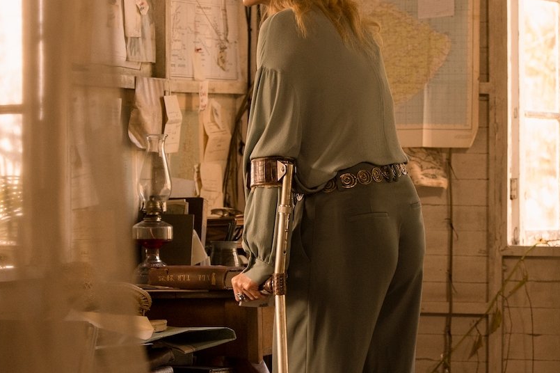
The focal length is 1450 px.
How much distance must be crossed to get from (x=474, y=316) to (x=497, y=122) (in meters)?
0.72

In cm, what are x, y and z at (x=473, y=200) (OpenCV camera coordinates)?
(71, 5, 531)

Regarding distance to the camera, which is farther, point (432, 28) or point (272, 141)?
point (432, 28)

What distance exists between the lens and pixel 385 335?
3746 mm

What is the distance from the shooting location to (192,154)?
16.8 feet

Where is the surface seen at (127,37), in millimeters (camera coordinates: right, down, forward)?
(-496, -488, 4812)

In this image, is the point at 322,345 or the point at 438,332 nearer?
the point at 322,345

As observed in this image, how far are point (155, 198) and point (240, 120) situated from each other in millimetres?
791

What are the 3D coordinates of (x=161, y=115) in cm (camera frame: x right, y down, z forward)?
(-40, -24, 495)

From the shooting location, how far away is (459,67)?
5311 millimetres

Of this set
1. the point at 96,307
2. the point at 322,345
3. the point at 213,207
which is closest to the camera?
the point at 96,307

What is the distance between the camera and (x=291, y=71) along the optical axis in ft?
12.1

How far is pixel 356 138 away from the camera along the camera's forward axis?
368cm

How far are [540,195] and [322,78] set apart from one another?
1972 mm

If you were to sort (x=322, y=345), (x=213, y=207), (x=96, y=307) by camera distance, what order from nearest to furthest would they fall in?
(x=96, y=307) → (x=322, y=345) → (x=213, y=207)

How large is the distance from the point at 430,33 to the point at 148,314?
5.73 ft

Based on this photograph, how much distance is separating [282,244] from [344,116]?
1.20ft

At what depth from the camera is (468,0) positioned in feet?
17.4

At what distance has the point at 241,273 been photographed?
373cm

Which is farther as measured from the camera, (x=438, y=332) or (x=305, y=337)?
(x=438, y=332)

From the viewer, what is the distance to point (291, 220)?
3638 mm

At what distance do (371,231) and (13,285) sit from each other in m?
1.90

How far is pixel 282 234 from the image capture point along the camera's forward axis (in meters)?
3.61
